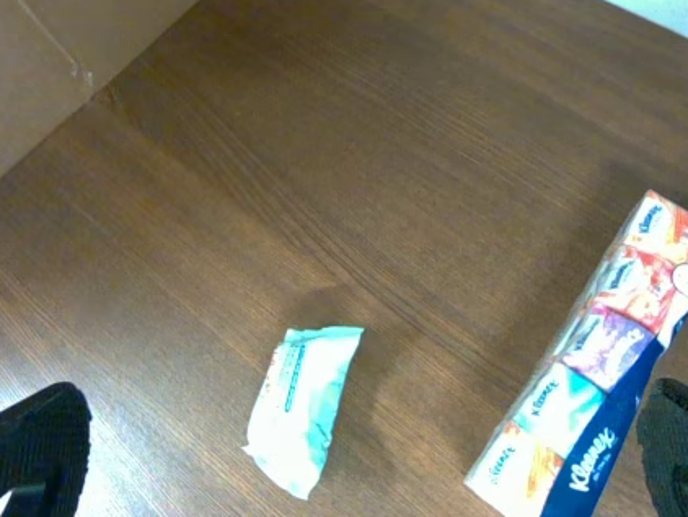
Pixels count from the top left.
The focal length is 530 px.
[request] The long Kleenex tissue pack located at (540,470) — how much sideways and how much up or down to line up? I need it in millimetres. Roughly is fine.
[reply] right: 103, then down: 226
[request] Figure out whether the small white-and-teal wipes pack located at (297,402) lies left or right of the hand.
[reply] left
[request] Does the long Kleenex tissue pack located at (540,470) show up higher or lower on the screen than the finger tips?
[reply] lower
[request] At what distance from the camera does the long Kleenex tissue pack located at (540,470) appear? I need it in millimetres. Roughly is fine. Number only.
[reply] 347
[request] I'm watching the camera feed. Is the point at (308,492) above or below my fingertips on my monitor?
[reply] below
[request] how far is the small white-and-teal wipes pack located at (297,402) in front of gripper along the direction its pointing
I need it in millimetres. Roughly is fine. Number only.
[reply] 221
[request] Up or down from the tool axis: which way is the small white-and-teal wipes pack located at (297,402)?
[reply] down
